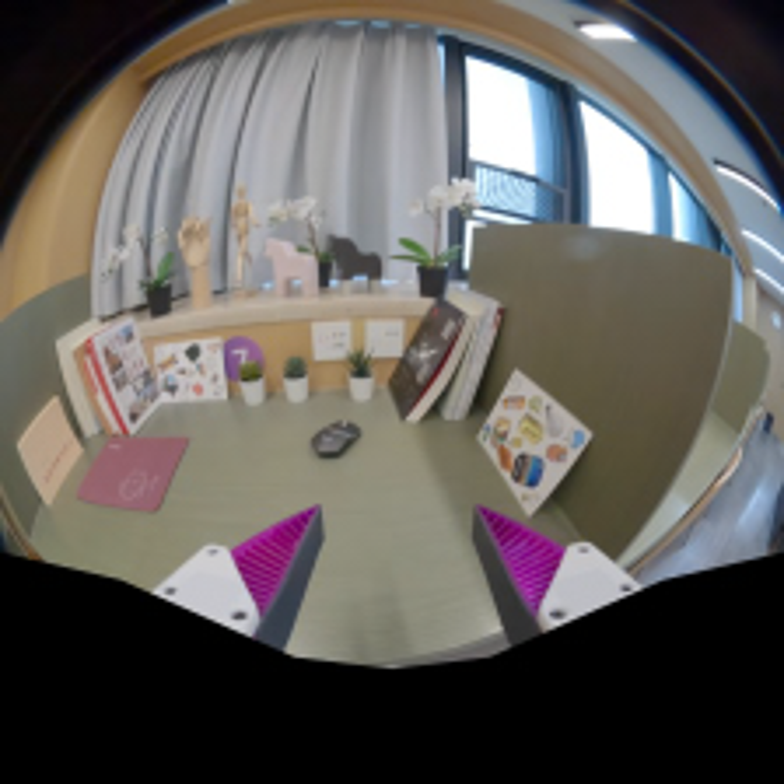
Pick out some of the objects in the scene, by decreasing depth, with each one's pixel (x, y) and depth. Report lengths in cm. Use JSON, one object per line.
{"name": "black horse figurine", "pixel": [348, 264], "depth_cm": 68.5}
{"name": "white orchid pot", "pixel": [362, 390], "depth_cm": 67.2}
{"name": "small potted succulent", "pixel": [358, 365], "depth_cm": 66.9}
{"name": "pink horse figurine", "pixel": [288, 264], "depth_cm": 66.2}
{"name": "white orchid pot", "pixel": [295, 390], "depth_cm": 65.7}
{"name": "small potted succulent", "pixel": [295, 372], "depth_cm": 65.4}
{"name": "wooden mannequin figure", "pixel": [243, 215], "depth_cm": 64.9}
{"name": "purple round sign", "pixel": [239, 348], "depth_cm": 64.9}
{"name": "white orchid pot", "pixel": [253, 393], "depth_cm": 63.9}
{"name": "small potted succulent", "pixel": [250, 376], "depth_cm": 63.5}
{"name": "book", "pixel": [187, 372], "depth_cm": 63.3}
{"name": "book", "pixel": [425, 355], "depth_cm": 62.0}
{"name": "wooden mannequin figure", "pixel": [194, 236], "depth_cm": 55.8}
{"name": "book", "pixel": [477, 306], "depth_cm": 54.2}
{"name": "black computer mouse", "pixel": [330, 442], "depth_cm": 50.8}
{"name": "book", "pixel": [533, 442], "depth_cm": 42.8}

